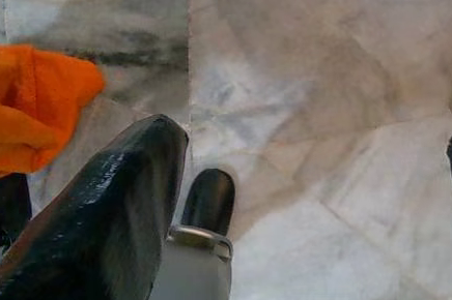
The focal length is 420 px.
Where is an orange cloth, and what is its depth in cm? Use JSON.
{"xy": [20, 96], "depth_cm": 56.1}
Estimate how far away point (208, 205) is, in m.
0.598
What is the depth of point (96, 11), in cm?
62.5
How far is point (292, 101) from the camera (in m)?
0.647
